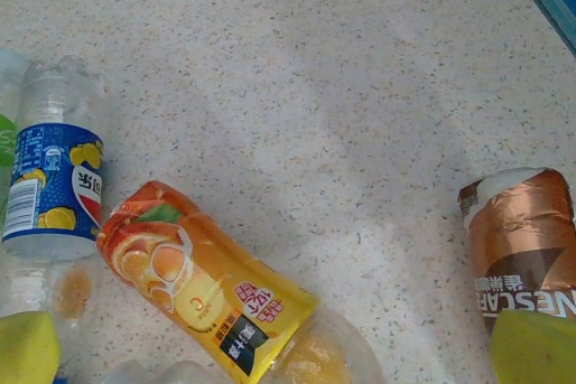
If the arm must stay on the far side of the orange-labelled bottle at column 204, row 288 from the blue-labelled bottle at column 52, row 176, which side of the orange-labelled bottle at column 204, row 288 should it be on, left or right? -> right
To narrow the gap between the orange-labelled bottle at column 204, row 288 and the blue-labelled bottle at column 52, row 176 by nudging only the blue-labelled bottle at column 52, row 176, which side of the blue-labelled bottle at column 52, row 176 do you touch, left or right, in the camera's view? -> left
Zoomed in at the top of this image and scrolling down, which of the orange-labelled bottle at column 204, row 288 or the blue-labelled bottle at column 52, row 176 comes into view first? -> the blue-labelled bottle
